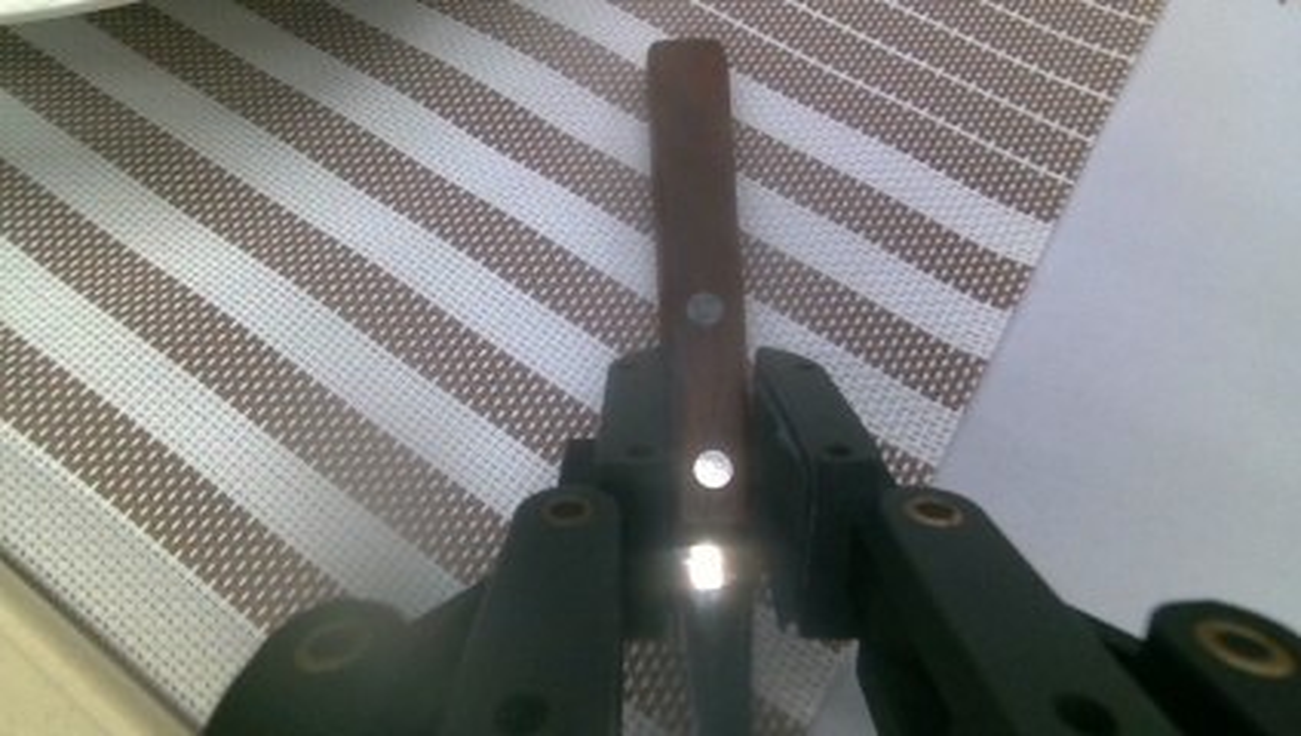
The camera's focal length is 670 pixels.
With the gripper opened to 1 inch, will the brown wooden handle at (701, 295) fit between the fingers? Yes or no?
yes
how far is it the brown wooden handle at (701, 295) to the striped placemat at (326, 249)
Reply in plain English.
Straight-line distance, the brown wooden handle at (701, 295) to the striped placemat at (326, 249): 2.9 inches.
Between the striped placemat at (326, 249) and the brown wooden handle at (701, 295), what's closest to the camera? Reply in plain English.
In the comparison between the striped placemat at (326, 249) and the brown wooden handle at (701, 295), the closer to the camera is the brown wooden handle.
